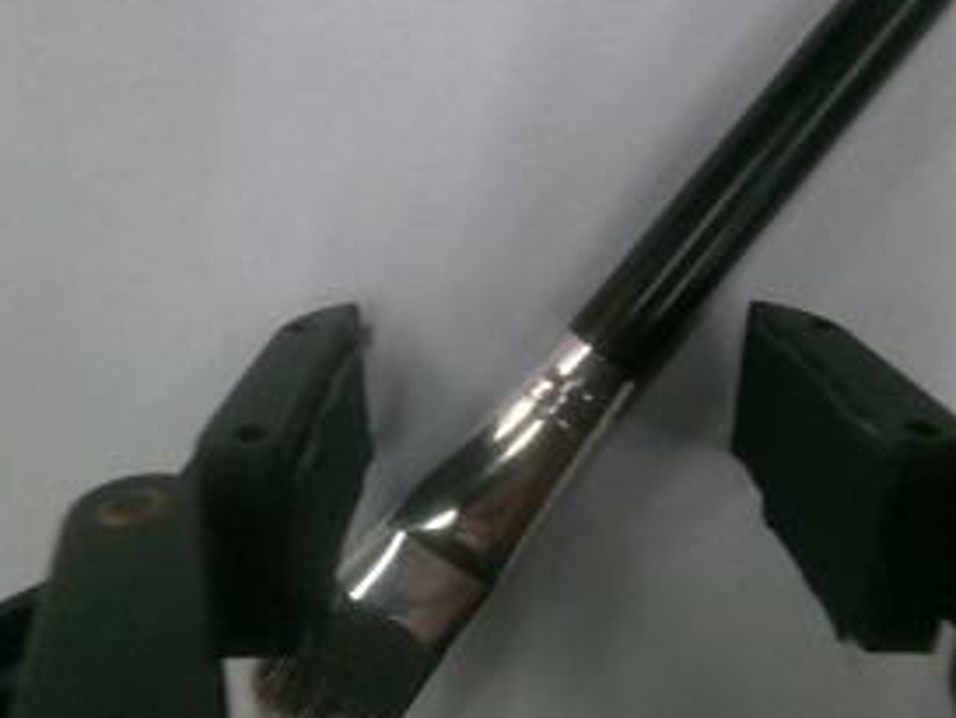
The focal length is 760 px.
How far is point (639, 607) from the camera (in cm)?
11.0
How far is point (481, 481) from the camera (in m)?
0.099
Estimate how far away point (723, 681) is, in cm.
11.1
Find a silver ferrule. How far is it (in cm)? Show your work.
Location: (421, 572)
Edge pixels: (387, 613), (598, 356)
Size in the image = √((598 − 387)² + (613 − 356)²) = 333 px
Actual size ≈ 4.1 cm
Distance from the camera = focal length × actual size ÷ size in the image = 760 × 4.1 ÷ 333 = 9.4 cm
